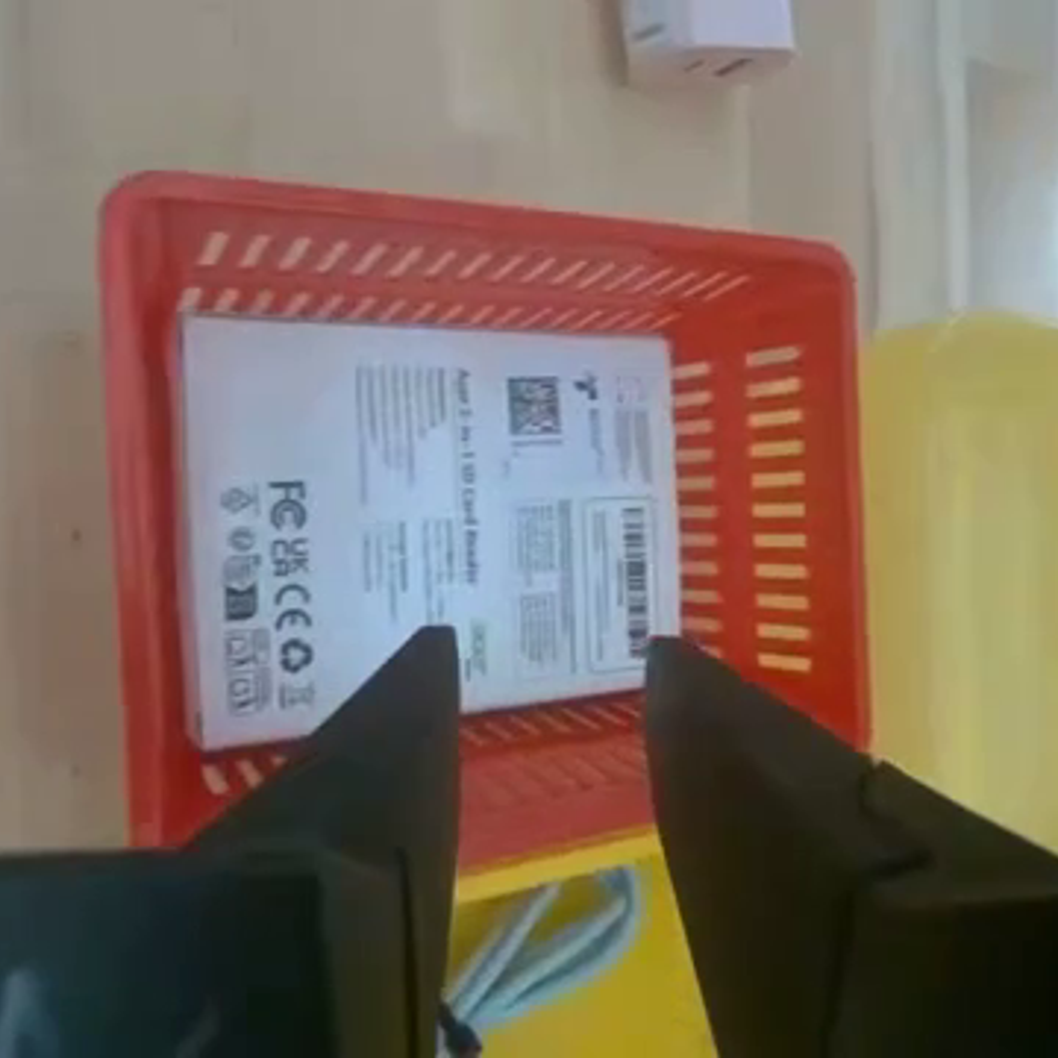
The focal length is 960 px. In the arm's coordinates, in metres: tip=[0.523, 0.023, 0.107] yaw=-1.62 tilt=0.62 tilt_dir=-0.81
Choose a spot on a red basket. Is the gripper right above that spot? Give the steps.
Red basket: pixel (251, 248)
Going straight down, the gripper lands at: (324, 648)
Offset right in the picture ≈ -0.022 m
Offset up in the picture ≈ 0.070 m
Picture right, in the arm's axes = (cos(yaw), sin(yaw)) = (cos(-1.62), sin(-1.62)) = (-0.049, -0.999)
Picture up, in the arm's axes = (-sin(yaw), cos(yaw)) = (0.999, -0.049)
Move = offset right · picture right + offset up · picture up = -0.022 · (-0.049, -0.999) + 0.070 · (0.999, -0.049) = (0.071, 0.019) m
Target = tip + move = (0.523, 0.023) + (0.071, 0.019) = (0.594, 0.042) m
Distance to move = √(0.071² + 0.019²) = 0.073 m
Lined up (within 0.02 m)? 0.073 ≥ 0.02, so no
